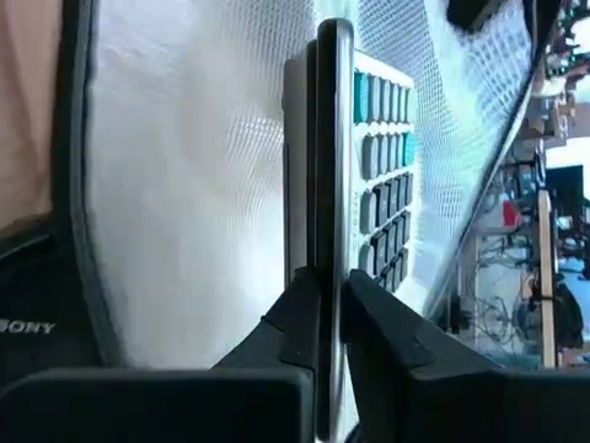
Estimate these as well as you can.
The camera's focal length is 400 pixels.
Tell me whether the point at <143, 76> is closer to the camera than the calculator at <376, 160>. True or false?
false
